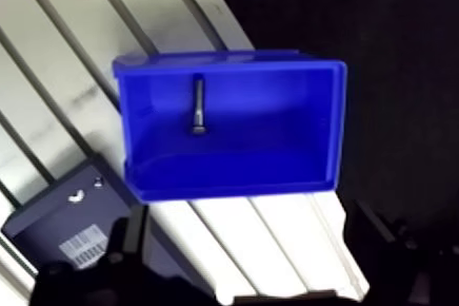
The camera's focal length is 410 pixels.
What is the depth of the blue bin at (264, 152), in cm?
31.7
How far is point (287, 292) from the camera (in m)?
0.437
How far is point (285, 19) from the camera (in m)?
1.193
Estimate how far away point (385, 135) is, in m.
1.355
